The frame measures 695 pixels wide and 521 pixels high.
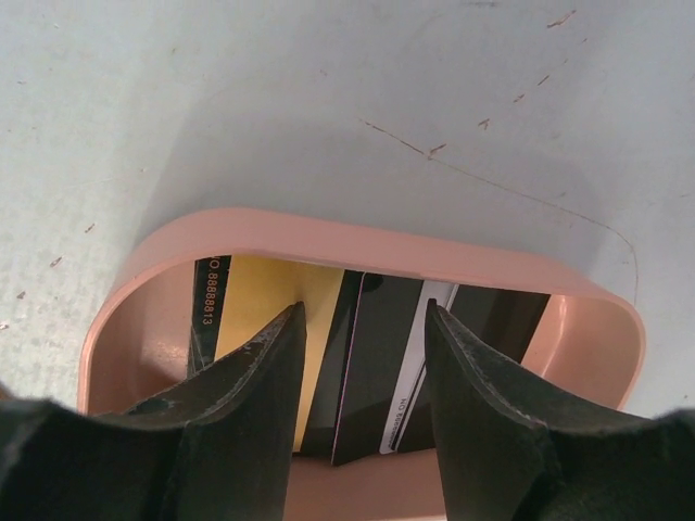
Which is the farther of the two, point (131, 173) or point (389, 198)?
point (389, 198)

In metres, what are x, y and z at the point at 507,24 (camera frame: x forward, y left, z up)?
(0.153, -0.053, 0.079)

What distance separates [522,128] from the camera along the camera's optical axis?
6.66 inches

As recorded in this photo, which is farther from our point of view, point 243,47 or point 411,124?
point 411,124

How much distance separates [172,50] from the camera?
132 mm

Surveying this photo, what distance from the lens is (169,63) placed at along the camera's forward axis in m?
0.133

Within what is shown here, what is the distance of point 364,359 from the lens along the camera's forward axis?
176 mm

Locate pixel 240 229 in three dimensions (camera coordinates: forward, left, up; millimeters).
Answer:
(131, 30, 9)

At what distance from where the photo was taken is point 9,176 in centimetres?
13.4

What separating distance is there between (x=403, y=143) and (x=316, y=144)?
0.030m

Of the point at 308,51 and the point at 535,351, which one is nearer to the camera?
the point at 308,51

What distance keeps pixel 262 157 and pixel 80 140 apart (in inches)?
2.00

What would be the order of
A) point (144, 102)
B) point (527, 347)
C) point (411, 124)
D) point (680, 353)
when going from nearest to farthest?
1. point (144, 102)
2. point (411, 124)
3. point (527, 347)
4. point (680, 353)

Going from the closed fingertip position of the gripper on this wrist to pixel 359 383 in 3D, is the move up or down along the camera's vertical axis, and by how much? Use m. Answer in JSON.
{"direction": "down", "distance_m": 0.030}

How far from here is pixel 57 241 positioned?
144 millimetres

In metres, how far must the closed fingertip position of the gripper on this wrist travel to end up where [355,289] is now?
0.018

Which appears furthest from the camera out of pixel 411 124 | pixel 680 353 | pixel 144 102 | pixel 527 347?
pixel 680 353

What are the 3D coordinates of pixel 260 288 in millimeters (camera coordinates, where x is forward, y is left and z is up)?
(159, 29, -9)

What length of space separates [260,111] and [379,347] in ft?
0.305

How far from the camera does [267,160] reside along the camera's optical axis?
0.494 ft

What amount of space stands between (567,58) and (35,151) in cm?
17.3

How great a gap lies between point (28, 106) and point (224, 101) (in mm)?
51

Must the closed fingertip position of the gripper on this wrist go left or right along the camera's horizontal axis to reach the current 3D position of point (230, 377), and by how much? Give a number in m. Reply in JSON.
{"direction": "left", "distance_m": 0.027}

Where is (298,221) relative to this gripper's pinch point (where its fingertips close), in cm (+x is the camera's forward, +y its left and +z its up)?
(0.2, 2.1, 2.9)

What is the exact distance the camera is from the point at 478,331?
0.189 metres

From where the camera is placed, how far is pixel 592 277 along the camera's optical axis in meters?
0.208

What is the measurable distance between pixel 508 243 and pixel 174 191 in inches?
4.99
